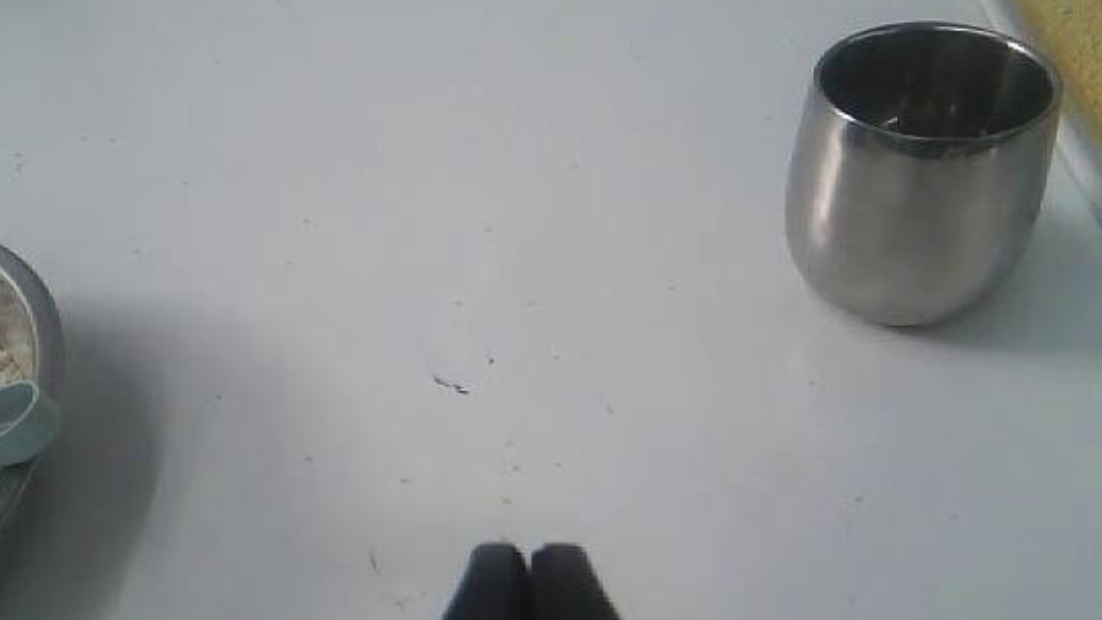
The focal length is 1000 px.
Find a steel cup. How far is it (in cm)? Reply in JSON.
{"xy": [914, 181], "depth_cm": 28.1}
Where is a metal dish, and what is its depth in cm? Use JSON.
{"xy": [35, 324], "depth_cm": 30.1}
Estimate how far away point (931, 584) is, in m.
0.260
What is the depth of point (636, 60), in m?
0.471
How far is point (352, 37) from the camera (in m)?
0.512
